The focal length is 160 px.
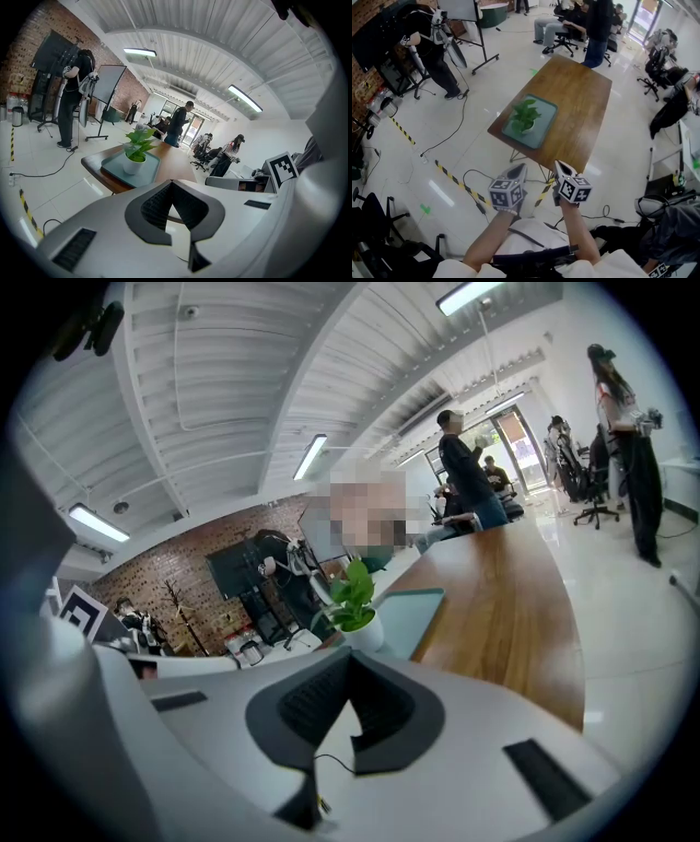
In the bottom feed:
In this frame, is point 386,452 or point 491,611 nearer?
point 491,611

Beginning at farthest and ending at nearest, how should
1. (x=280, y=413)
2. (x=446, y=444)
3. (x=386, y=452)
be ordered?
(x=386, y=452)
(x=280, y=413)
(x=446, y=444)

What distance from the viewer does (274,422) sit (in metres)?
1.687

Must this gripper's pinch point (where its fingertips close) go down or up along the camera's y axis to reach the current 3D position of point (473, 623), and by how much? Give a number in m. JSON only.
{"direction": "down", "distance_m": 0.083}

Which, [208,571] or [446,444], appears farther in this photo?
[208,571]

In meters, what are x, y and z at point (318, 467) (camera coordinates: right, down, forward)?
(-0.795, -2.373, 3.801)

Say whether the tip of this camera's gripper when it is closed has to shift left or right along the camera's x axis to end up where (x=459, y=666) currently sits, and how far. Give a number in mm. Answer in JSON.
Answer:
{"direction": "right", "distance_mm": 200}

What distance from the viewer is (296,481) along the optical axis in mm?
3693

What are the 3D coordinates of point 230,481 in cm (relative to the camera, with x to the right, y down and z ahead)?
(-224.5, -149.6, 251.8)

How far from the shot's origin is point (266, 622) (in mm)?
2680

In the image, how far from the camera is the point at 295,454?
286.9 centimetres

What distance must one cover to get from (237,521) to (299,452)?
1.855 m

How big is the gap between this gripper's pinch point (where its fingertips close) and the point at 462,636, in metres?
0.321

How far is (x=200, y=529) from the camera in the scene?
249.1 cm

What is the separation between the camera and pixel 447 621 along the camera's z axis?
1.160 feet

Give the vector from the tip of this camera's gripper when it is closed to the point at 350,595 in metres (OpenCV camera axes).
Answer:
(0.007, 0.022, 0.254)

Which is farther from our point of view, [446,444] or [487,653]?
[446,444]

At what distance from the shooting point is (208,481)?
216.3 cm

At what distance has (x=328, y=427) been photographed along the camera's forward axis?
250.6cm

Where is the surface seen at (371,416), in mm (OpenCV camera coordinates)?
(386, -2695, 2467)

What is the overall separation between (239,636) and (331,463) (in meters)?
4.069

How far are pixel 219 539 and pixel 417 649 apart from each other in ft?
11.781

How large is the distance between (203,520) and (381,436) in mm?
4384

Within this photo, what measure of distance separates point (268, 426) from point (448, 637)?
293.7cm

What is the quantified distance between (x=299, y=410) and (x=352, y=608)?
279.8 cm

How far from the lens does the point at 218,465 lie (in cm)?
197.4

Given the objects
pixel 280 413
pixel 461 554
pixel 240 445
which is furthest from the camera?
pixel 240 445
